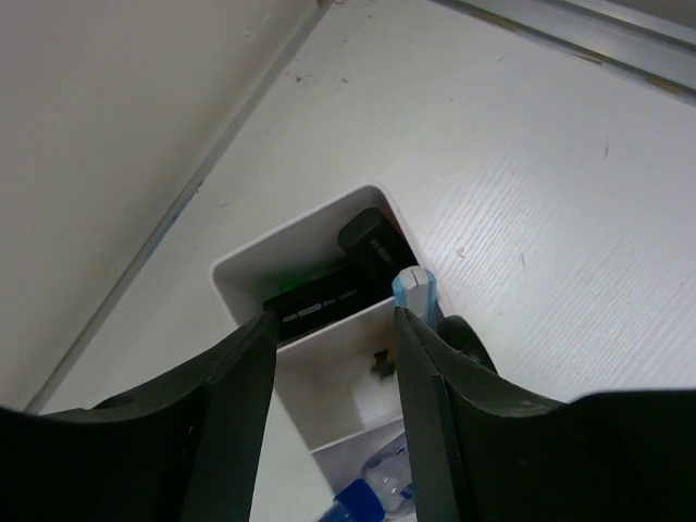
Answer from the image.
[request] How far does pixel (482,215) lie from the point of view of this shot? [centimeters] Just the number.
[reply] 30.6
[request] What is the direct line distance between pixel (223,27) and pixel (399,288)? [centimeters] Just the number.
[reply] 30.2
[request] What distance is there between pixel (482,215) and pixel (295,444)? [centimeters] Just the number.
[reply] 21.5
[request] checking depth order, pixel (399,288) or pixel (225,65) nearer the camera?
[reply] pixel (399,288)
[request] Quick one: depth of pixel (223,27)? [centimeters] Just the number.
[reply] 35.6
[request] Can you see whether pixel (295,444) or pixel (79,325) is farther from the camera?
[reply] pixel (79,325)
